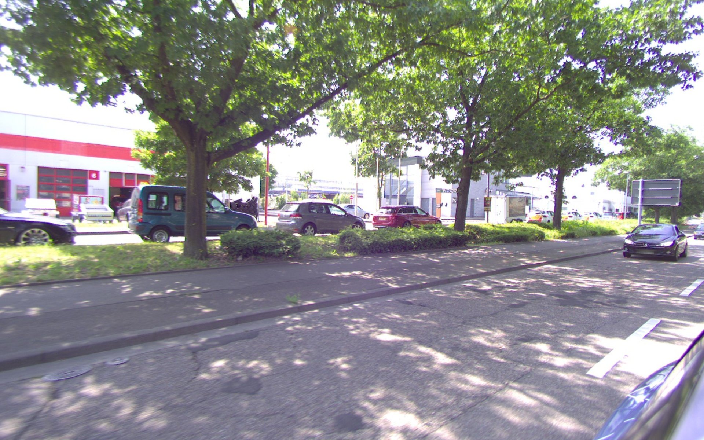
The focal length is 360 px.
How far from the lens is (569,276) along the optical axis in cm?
927

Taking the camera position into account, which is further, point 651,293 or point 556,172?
point 556,172

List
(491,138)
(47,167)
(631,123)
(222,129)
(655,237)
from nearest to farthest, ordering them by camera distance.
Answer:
(222,129), (655,237), (491,138), (631,123), (47,167)

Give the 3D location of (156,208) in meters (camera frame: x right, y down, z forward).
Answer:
(-5.64, -0.20, 10.77)

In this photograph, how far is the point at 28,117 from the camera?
2590cm

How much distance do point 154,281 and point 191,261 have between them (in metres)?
1.53

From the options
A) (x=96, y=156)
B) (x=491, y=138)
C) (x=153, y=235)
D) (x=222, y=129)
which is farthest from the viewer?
(x=96, y=156)

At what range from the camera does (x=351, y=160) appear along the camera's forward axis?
1294 inches

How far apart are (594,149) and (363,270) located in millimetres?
21695

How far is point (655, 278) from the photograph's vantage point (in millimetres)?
9195

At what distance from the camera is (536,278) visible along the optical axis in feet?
29.4

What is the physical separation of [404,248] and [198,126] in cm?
716

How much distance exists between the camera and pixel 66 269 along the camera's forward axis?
6.74 meters

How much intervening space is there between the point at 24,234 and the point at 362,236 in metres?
8.58

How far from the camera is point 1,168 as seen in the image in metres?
28.5

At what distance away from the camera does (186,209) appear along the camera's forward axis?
8.74m

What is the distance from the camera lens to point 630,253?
14888 millimetres

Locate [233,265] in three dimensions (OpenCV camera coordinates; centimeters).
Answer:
(-257, 108, 824)

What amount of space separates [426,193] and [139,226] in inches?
1614

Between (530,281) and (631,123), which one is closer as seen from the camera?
(530,281)

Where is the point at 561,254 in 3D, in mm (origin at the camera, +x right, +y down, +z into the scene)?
(7860, 1367, 13321)

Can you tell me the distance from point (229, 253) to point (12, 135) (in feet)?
88.5

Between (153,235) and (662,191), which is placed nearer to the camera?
(153,235)
